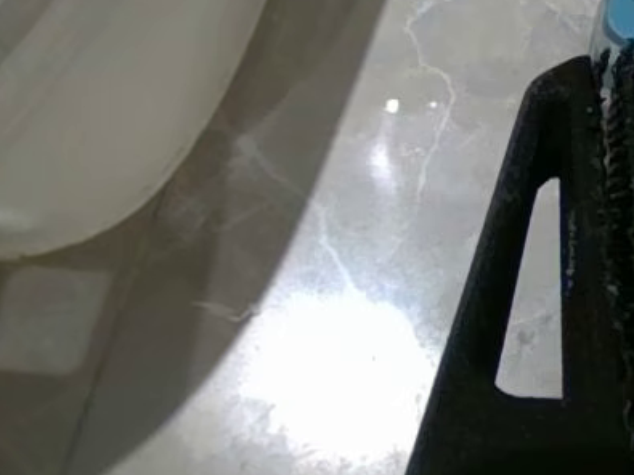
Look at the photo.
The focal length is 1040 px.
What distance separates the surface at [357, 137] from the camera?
That's 74.0 centimeters.
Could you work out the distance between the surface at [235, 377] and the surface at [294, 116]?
It's about 18.6 centimeters.
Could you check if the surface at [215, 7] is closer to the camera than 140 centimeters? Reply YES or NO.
YES
